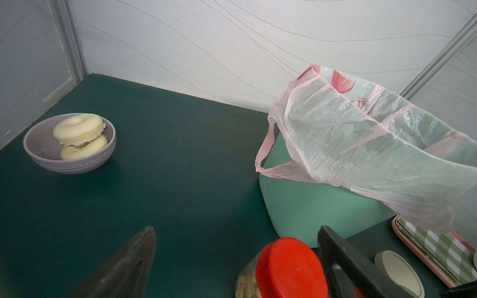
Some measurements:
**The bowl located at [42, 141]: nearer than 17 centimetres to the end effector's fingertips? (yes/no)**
No.

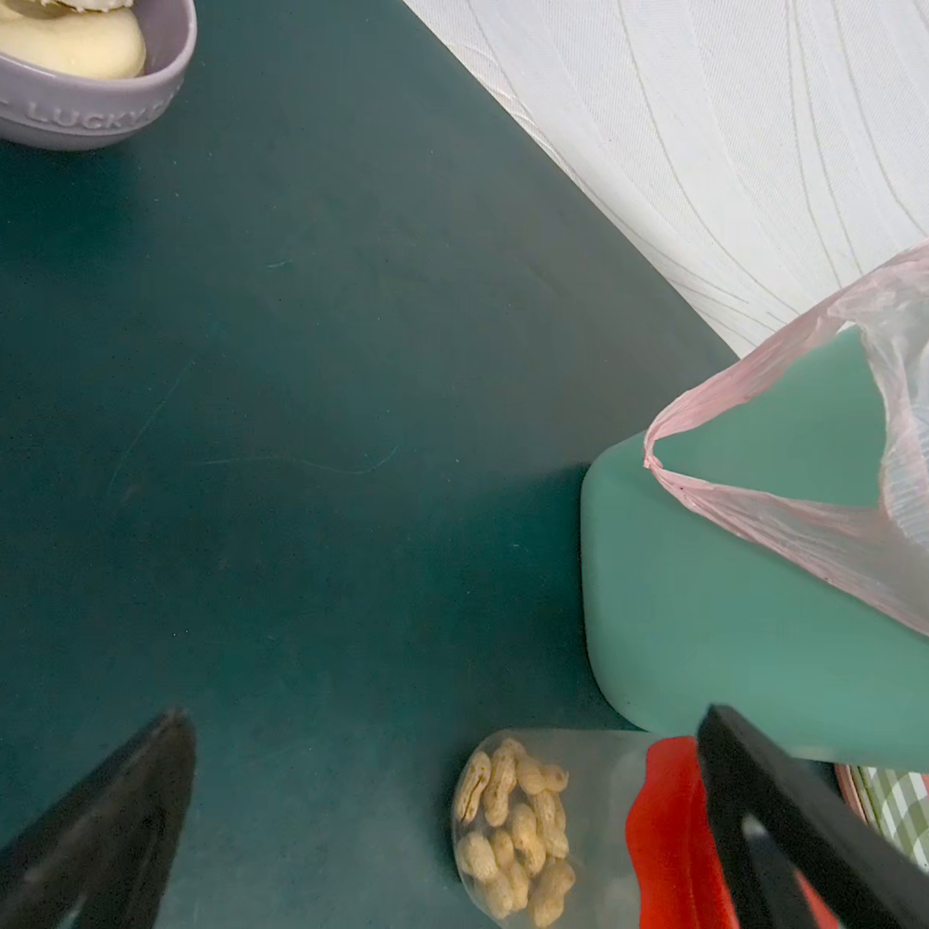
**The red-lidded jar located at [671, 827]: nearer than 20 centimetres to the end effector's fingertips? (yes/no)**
Yes.

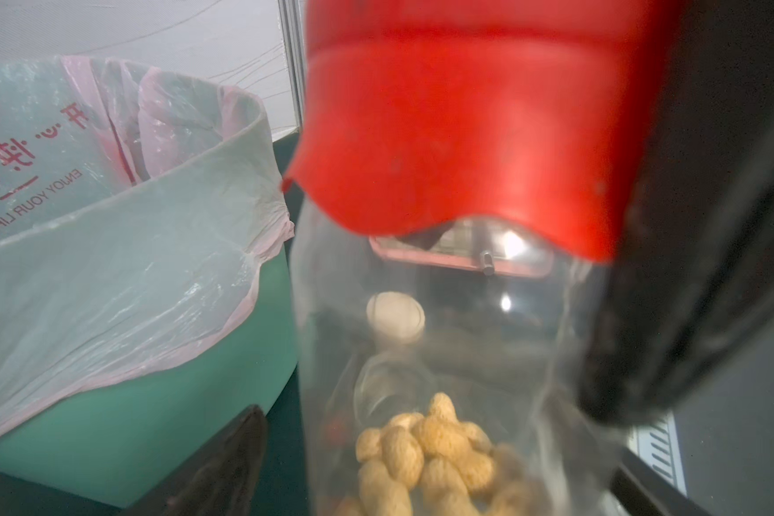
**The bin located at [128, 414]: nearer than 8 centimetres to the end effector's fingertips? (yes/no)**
No.

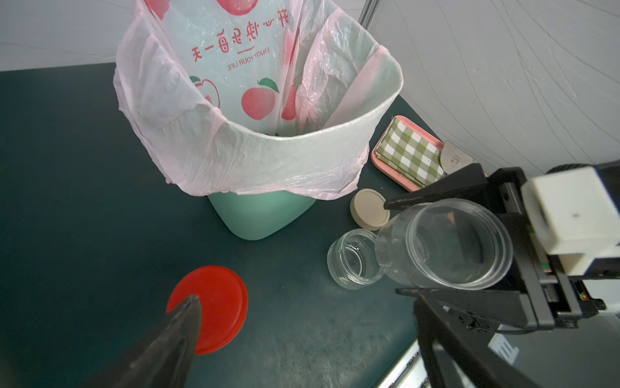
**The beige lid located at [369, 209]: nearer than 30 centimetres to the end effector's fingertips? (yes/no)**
No.

